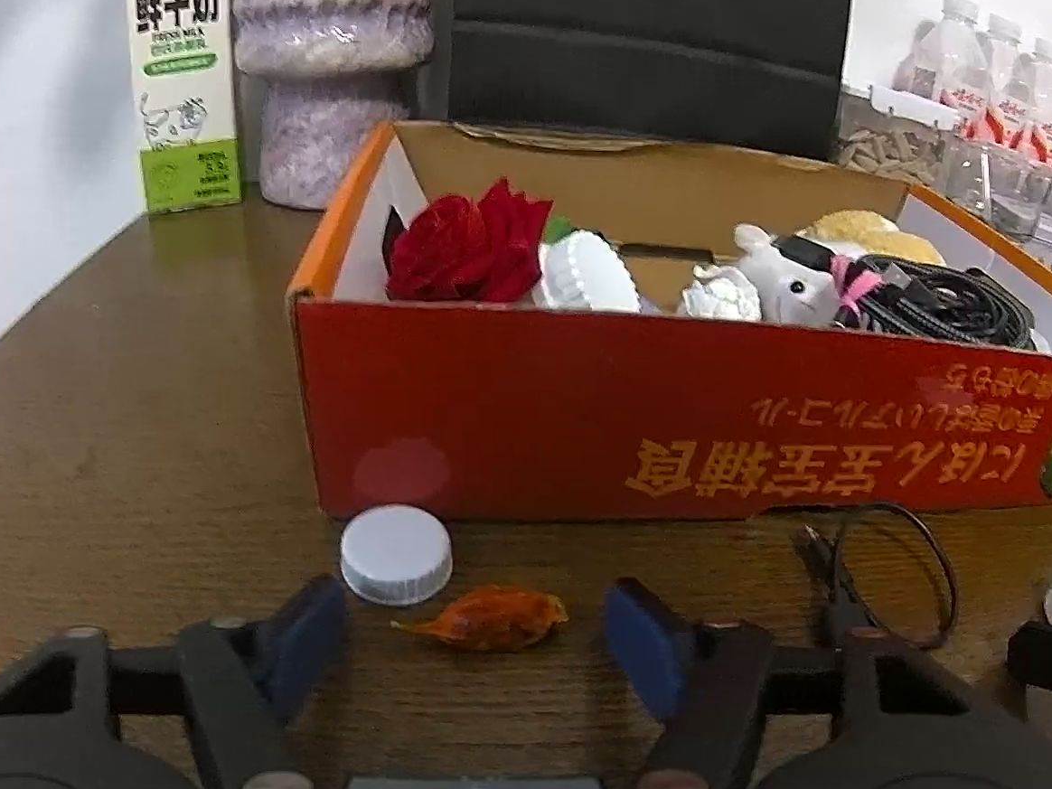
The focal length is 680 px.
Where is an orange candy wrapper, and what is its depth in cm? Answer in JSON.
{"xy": [489, 619], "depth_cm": 15.5}
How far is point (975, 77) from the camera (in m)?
0.38
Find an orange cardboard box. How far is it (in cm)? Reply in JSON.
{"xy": [665, 446], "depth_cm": 17.5}
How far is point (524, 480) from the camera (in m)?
0.18
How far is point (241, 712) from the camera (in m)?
0.07
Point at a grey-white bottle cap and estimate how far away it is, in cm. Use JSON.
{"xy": [396, 554], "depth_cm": 17.1}
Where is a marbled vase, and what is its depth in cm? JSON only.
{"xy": [335, 21], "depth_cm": 34.0}
